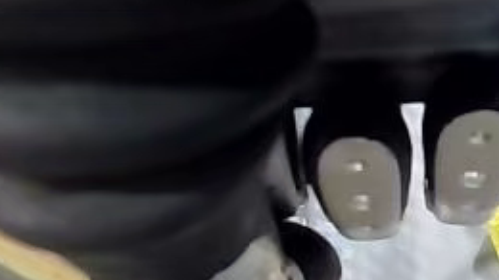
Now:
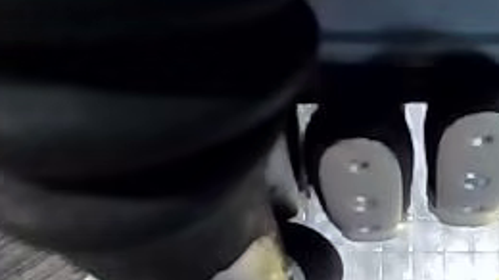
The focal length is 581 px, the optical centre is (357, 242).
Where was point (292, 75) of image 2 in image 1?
on the gripper
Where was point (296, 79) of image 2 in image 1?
on the gripper
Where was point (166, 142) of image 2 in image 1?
on the gripper
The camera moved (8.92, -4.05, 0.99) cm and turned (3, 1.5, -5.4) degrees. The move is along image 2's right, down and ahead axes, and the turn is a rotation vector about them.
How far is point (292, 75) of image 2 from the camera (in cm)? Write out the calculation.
In image 1: it moves with the camera, so can't triangulate
Depth ~ 5.9 cm
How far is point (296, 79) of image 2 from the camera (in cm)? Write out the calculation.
In image 1: it moves with the camera, so can't triangulate
Depth ~ 6.0 cm
